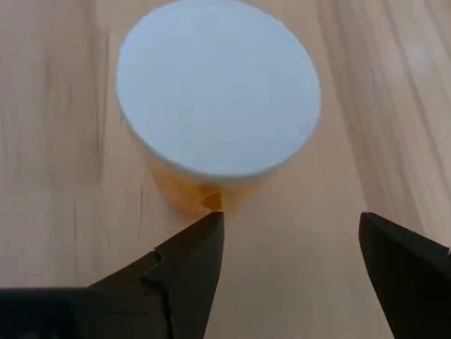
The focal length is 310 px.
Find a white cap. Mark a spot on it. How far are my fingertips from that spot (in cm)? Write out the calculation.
Where the fingertips would meet: pixel (297, 223), depth ≈ 10.9 cm
White cap: pixel (217, 83), depth ≈ 6.5 cm
Forward = object depth − fingertip depth = 6.5 − 10.9 = -4.4 cm
Right of the fingertips ≈ -2.1 cm
Down from the fingertips ≈ -3.7 cm
Straight-line distance = √(forward² + right² + down²) = √((-4.4)² + (-2.1)² + (-3.7)²) = 6.1 cm
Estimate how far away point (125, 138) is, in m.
0.124
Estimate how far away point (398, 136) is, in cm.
16.0
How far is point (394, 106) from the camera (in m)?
0.166
